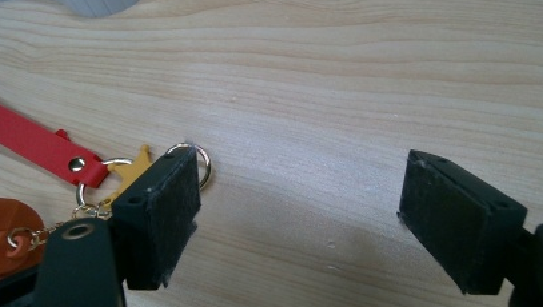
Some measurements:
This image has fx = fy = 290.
How far is the spot at pixel [130, 171] away from the spot at pixel [10, 230] (centimetres)? No need to be exact.
5
distance camera the spot at [62, 100]
Answer in centimetres. No need to be exact.
16
Is the spot at pixel [130, 171] nearer the camera than the spot at pixel [10, 230], or is it the reverse?
spot at pixel [10, 230]
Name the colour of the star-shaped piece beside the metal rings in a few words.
Golden yellow
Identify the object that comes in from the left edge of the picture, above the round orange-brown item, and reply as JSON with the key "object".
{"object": "strap attached to a metal ring"}
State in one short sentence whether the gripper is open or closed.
The gripper is open.
